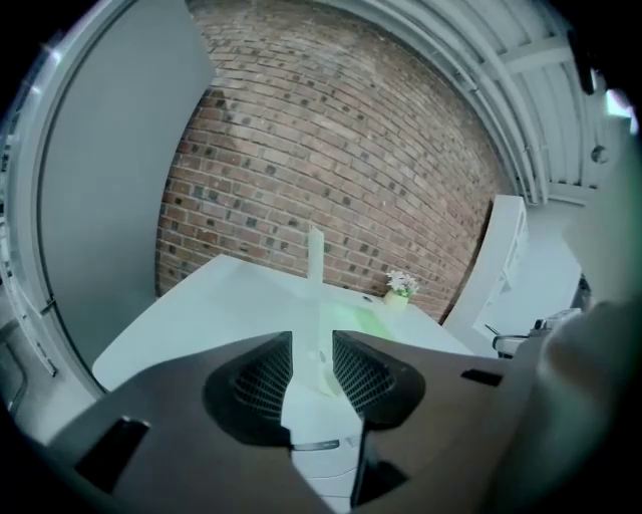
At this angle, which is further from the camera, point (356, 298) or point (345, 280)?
point (345, 280)

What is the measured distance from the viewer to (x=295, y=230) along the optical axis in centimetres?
66.8

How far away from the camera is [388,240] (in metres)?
0.782

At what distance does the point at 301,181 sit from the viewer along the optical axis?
611mm

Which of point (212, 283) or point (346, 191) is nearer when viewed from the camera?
point (212, 283)

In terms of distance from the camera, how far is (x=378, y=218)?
2.401 ft

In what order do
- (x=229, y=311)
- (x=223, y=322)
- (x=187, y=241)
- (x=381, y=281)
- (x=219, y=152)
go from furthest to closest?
(x=381, y=281) → (x=187, y=241) → (x=219, y=152) → (x=229, y=311) → (x=223, y=322)

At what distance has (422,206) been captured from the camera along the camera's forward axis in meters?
0.768

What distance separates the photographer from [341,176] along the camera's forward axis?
0.636 metres

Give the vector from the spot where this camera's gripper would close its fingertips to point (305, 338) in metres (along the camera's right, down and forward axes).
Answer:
(-0.039, 0.152, 0.243)

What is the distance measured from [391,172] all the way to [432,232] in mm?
488

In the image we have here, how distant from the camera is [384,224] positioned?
0.749m

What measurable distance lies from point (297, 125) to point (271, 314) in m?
0.739

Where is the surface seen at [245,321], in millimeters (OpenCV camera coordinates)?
(-173, 155, 326)

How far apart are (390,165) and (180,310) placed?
980 mm

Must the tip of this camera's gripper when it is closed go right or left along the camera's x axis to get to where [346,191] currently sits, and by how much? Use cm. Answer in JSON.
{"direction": "right", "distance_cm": 12.4}

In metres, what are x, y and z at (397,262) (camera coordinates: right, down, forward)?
(0.473, 0.033, 0.840)

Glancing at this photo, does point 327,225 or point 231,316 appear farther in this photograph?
point 327,225

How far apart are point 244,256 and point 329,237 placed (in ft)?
1.330

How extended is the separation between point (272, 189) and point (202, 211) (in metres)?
0.329

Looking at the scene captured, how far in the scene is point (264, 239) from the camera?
0.651m

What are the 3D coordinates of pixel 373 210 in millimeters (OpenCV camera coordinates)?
(278, -233, 714)

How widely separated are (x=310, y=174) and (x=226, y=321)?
0.619 m

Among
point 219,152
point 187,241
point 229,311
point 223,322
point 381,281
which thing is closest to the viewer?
point 223,322

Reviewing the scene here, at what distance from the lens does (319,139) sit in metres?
0.567

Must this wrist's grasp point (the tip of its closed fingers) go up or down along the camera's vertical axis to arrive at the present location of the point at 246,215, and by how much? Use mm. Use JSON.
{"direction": "up", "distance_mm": 233}

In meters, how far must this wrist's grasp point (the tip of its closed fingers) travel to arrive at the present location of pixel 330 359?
0.267
